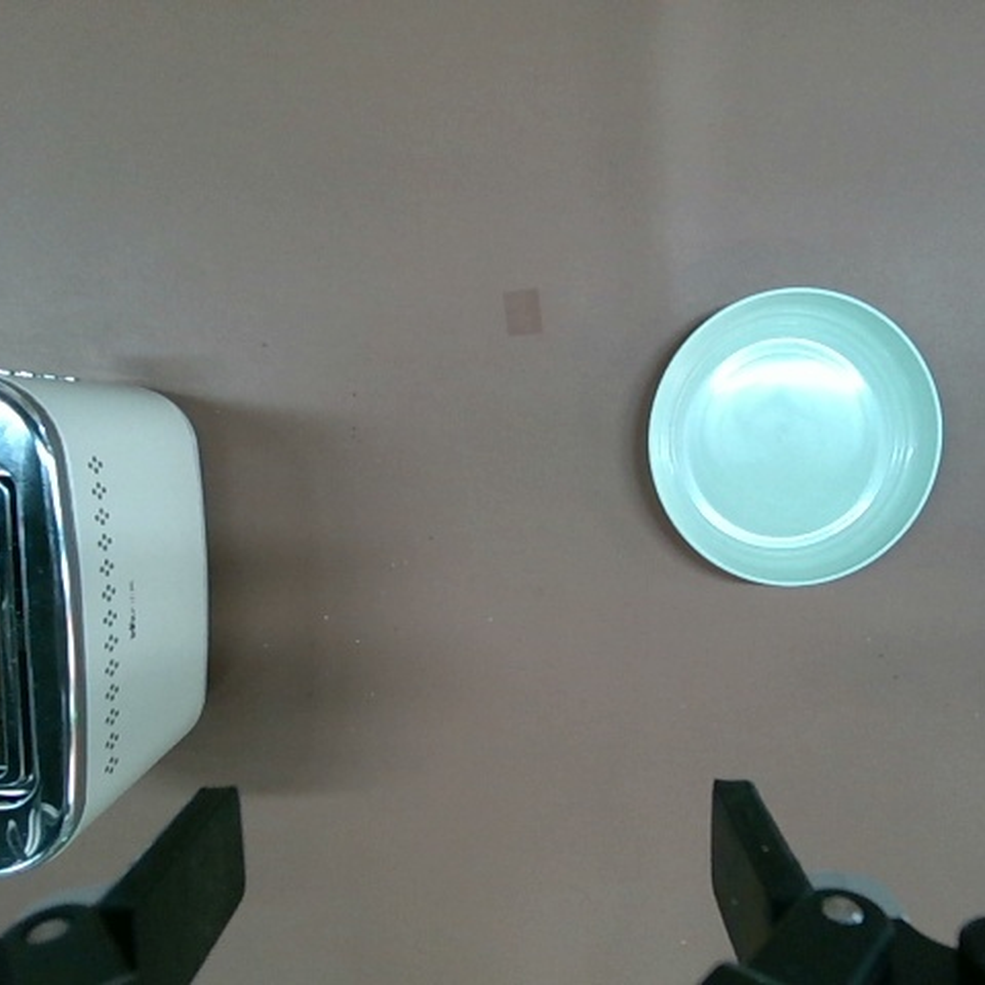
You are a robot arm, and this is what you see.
Question: Seen from the camera, does the toaster have to move closer or farther to get over to the mint-green plate seen at (797, 429)?
1: farther
2: closer
Answer: 1

Question: If the robot picked up the toaster, would it need to carry it left or right to reach the mint-green plate seen at (797, 429)?
1: left
2: right
Answer: 2

